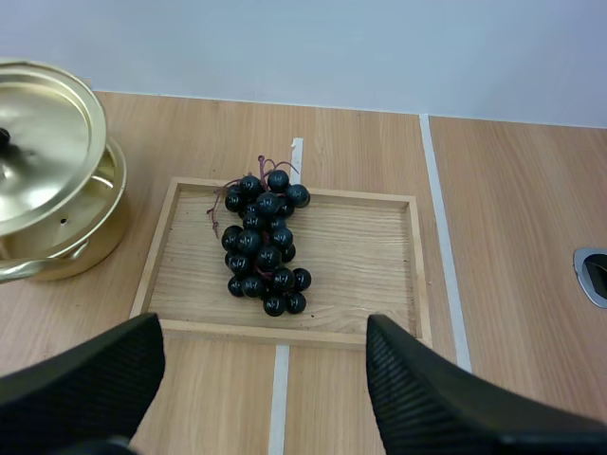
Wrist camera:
<question>Tell me how much more distant point (188, 109) is than point (344, 434). I need it in cm.</question>
<answer>17.3 cm.</answer>
<question>distance from point (473, 403) to point (487, 162)? I need it in cm.</question>
<answer>44.8 cm.</answer>
<question>How far do you reckon point (344, 434) is from point (432, 115)? I need it in cm.</question>
<answer>39.5 cm.</answer>
<question>Camera-to-point (473, 403) range? I need it in cm.</question>
<answer>6.3 cm.</answer>
<question>I want to know how far point (487, 162) is from the camera. I need it in cm.</question>
<answer>45.1 cm.</answer>
<question>Depth estimate for point (432, 115), please. I need it in cm.</question>
<answer>48.7 cm.</answer>
<question>distance camera point (409, 82)
I need it in cm.</question>
<answer>44.6 cm.</answer>
<question>What's the depth to point (522, 129)? I need it in cm.</question>
<answer>48.3 cm.</answer>
